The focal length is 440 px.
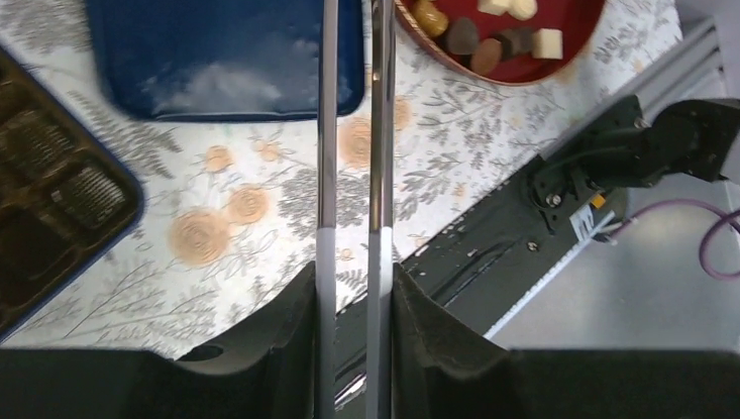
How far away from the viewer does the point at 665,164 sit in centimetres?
39.1

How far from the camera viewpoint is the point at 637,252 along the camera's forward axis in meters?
0.555

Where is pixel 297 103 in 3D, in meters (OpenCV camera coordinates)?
(-0.055, -0.081, 0.330)

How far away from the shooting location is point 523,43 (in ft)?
1.365

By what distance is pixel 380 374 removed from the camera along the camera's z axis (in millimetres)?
109

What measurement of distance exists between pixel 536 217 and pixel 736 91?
429 mm

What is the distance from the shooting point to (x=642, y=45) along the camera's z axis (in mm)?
538

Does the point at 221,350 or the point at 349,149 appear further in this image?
the point at 349,149

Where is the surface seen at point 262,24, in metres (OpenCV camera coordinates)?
(-0.078, -0.134, 0.313)

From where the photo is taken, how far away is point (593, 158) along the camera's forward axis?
1.507ft

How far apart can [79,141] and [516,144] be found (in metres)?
0.375

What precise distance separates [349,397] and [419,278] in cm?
12.0

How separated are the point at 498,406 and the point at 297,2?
1.113 ft

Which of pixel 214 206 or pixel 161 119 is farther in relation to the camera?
pixel 214 206

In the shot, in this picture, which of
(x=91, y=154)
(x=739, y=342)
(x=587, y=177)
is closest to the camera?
(x=91, y=154)

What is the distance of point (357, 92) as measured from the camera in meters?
0.352

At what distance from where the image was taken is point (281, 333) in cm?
8.5

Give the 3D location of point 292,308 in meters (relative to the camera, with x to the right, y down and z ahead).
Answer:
(-0.018, 0.023, 0.100)

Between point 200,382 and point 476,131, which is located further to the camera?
point 476,131

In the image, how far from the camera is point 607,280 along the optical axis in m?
0.529

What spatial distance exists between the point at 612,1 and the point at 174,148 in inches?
19.87

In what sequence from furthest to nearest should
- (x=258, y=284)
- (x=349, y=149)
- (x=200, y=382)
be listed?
1. (x=349, y=149)
2. (x=258, y=284)
3. (x=200, y=382)

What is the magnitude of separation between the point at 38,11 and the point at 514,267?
17.14 inches
